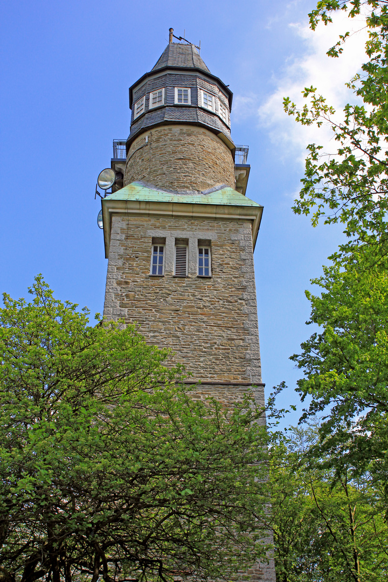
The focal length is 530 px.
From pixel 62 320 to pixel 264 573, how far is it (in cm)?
543

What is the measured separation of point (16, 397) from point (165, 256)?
6397 mm

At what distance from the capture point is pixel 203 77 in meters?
18.2

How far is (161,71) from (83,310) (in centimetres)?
1229

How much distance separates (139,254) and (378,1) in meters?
7.72

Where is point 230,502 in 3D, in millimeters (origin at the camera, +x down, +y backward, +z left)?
(2936, -7348, -505)

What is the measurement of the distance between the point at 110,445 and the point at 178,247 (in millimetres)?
6977

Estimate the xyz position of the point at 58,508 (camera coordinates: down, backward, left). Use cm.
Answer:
(327, -795, 203)

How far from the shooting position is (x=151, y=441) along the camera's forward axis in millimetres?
7340

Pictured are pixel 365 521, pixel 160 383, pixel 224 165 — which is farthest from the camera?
pixel 224 165

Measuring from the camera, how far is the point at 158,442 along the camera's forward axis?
24.0ft

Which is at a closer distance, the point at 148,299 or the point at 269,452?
the point at 269,452

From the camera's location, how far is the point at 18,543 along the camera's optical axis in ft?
25.1

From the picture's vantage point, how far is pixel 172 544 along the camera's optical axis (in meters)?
7.98

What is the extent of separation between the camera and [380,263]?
805cm

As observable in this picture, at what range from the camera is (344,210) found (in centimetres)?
811

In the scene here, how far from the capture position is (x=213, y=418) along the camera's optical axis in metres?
8.07

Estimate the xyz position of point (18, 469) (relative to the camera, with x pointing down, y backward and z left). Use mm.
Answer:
(2328, -6898, 2286)

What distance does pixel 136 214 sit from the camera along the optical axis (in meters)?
14.0

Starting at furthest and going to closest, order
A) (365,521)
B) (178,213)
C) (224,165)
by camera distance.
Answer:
(224,165) > (178,213) > (365,521)

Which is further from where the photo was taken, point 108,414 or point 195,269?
point 195,269

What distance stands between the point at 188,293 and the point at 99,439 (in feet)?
19.1

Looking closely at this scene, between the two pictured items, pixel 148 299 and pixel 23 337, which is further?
pixel 148 299
